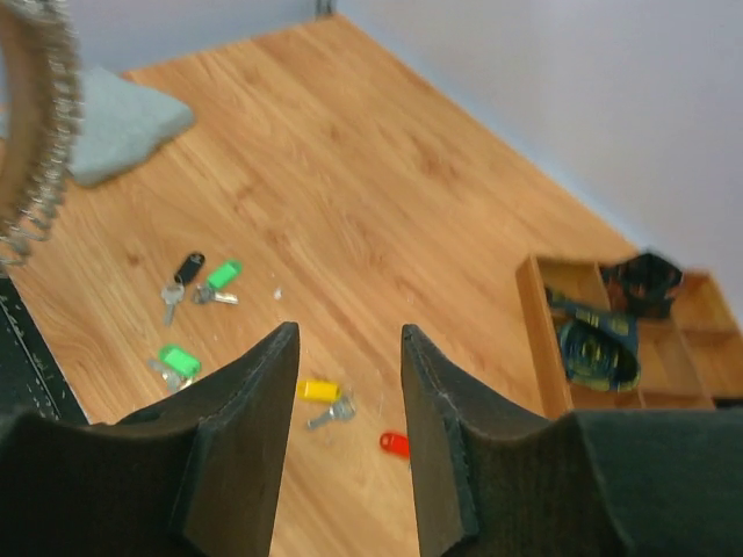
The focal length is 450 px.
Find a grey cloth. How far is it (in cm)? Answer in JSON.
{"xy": [132, 118], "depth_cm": 62.5}
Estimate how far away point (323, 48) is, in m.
0.84
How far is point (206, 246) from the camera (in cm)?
55.6
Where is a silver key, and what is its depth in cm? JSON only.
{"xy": [171, 295], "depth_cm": 51.0}
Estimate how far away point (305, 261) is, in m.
0.57
